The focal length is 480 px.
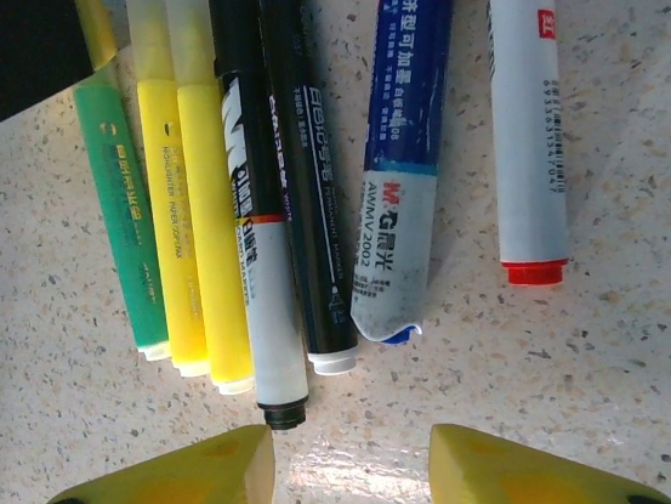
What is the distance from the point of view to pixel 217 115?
0.148m

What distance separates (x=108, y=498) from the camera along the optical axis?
6.3cm

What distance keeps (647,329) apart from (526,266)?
0.035m

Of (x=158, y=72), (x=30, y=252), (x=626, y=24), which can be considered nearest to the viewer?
(x=626, y=24)

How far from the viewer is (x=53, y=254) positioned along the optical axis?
0.663 feet

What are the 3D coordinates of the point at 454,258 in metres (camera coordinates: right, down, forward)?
(0.033, 0.002, 0.131)

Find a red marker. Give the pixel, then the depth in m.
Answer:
(527, 135), 0.109 m

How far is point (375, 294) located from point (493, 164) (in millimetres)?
46

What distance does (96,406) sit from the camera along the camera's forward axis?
7.87 inches

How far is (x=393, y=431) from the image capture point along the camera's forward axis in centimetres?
14.3

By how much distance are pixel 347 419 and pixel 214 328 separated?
0.170 feet

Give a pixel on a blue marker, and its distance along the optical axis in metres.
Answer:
[397, 182], 0.117 metres

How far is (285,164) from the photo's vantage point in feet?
0.444

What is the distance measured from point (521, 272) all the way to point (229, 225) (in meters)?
0.087

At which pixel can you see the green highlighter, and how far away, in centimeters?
(118, 219), 16.7 centimeters

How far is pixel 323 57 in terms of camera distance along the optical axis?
143 mm

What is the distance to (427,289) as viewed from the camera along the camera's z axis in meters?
0.135

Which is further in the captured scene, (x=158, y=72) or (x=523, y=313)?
(x=158, y=72)

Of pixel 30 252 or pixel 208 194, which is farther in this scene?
pixel 30 252

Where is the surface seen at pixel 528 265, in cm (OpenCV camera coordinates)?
(4.5, 0.3, 11.0)
